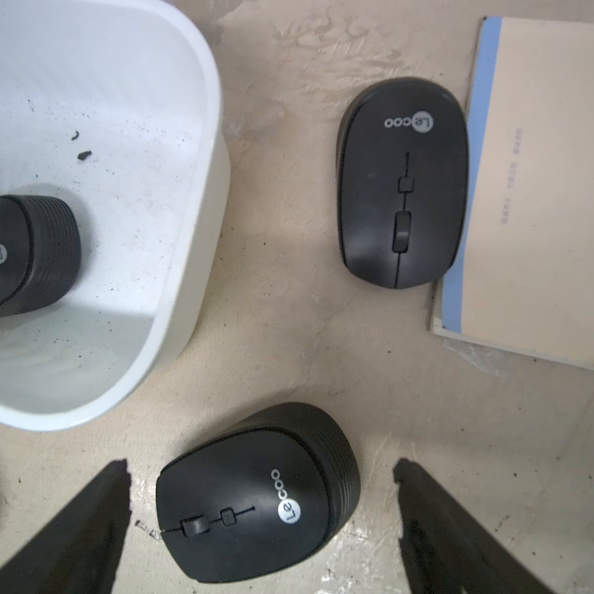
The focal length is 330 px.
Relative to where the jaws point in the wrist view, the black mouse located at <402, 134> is 8 cm up.
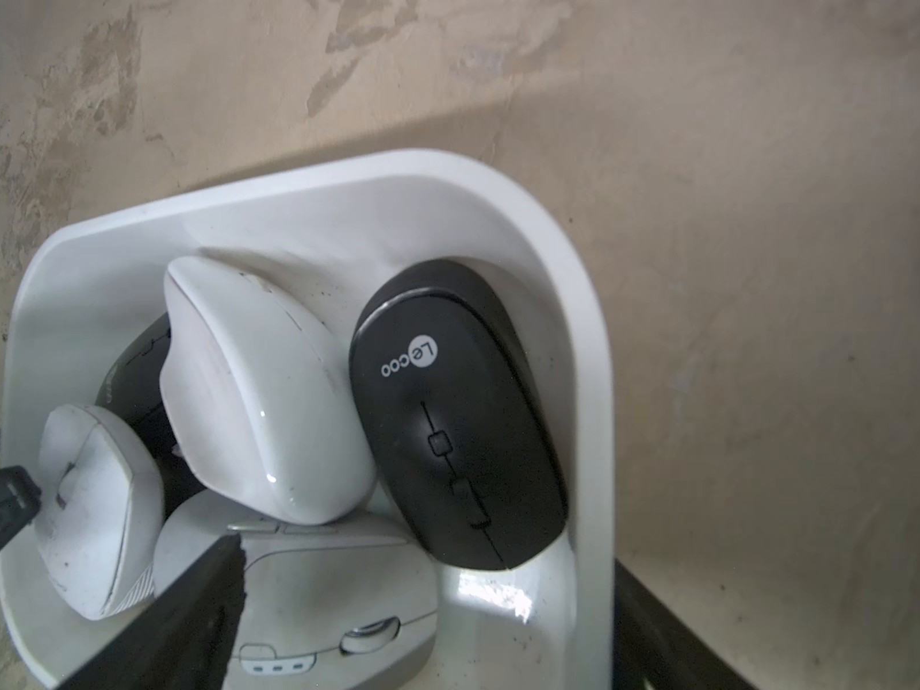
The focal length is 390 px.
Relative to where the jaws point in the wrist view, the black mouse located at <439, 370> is 3 cm up.
